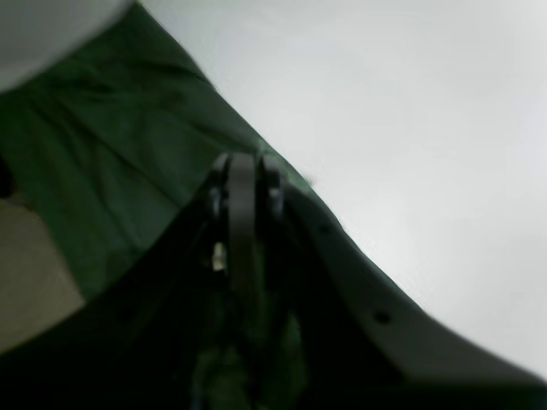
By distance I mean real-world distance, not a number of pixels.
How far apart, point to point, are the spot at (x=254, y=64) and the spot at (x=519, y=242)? 27.4 centimeters
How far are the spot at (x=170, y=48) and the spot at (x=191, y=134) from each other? 9.1 centimeters
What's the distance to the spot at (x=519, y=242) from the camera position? 26.8 centimeters
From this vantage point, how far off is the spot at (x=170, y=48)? 29.5 centimeters
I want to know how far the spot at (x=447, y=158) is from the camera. 28.0 centimeters
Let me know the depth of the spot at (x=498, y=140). 28.4 centimeters
